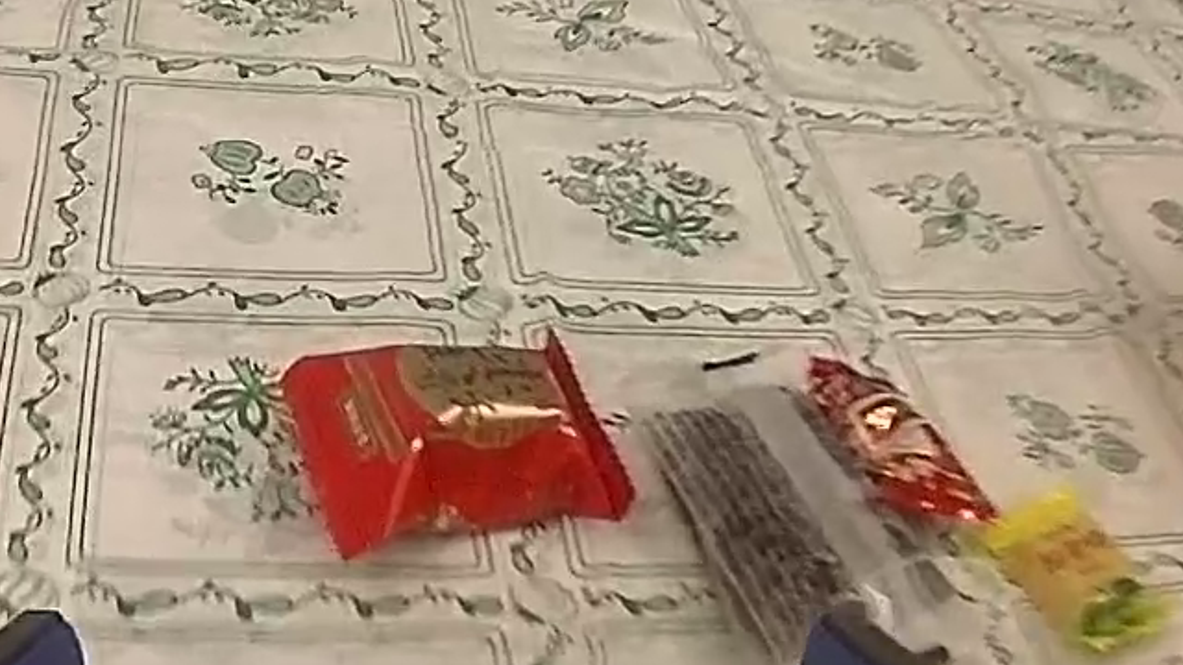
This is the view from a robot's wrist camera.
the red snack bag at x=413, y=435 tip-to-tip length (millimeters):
60
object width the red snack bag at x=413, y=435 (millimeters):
37
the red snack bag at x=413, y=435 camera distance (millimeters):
265
